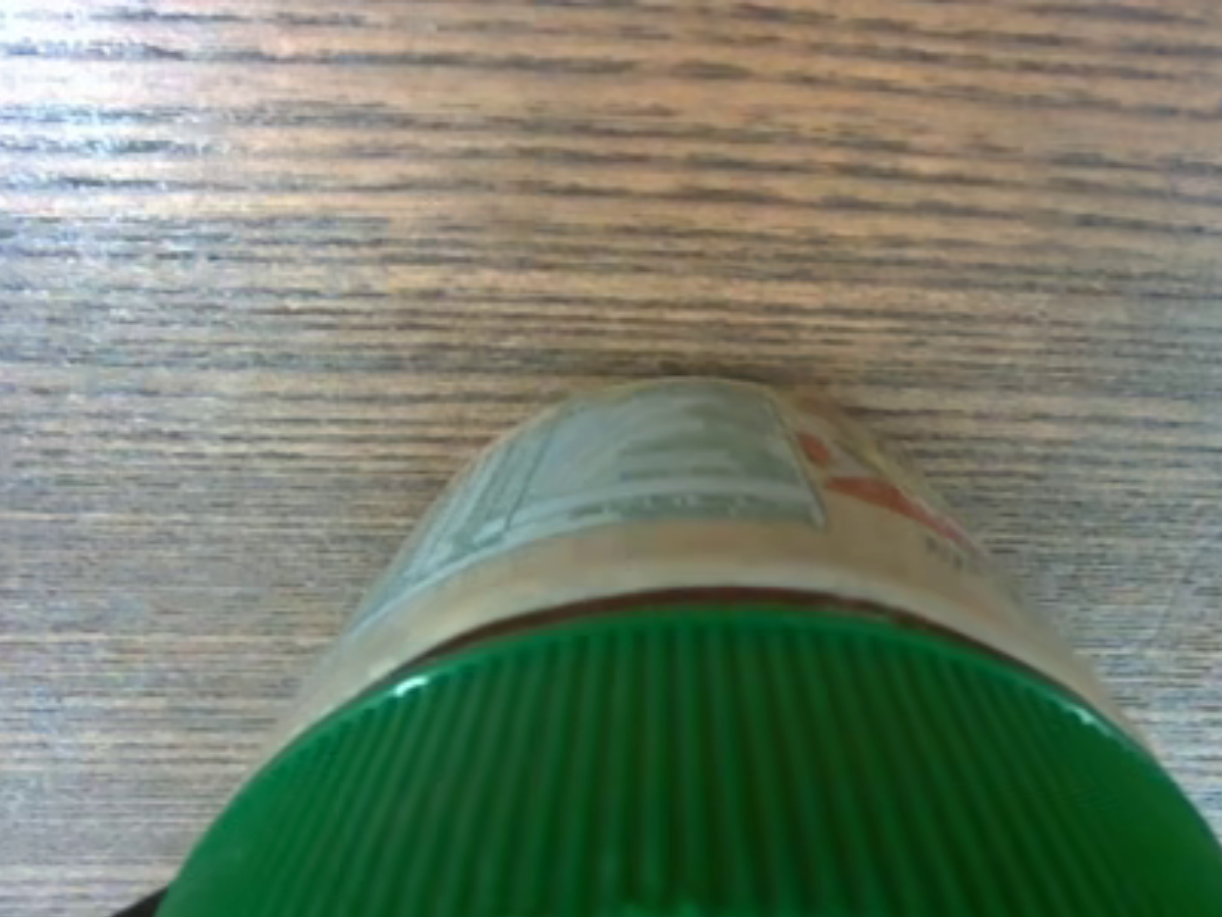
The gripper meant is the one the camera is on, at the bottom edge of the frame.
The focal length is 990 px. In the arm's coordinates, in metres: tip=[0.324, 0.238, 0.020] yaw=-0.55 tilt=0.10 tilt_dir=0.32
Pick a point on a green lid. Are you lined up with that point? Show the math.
Green lid: pixel (740, 851)
Going straight down, the gripper lands at: (704, 740)
Offset right in the picture ≈ -0.001 m
Offset up in the picture ≈ 0.032 m (measured in the arm's xy plane; from this camera angle, the point appears below the landing spot)
Picture right, in the arm's axes = (cos(yaw), sin(yaw)) = (cos(-0.55), sin(-0.55)) = (0.853, -0.523)
Picture up, in the arm's axes = (-sin(yaw), cos(yaw)) = (0.523, 0.853)
Move = offset right × picture right + offset up × picture up = -0.001 × (0.853, -0.523) + 0.032 × (0.523, 0.853) = (0.016, 0.028) m
Goal = tip + move = (0.324, 0.238) + (0.016, 0.028) = (0.340, 0.266) m
Length of the move = √(0.016² + 0.028²) = 0.032 m
Lined up (within 0.02 m)? 0.032 ≥ 0.02, so no
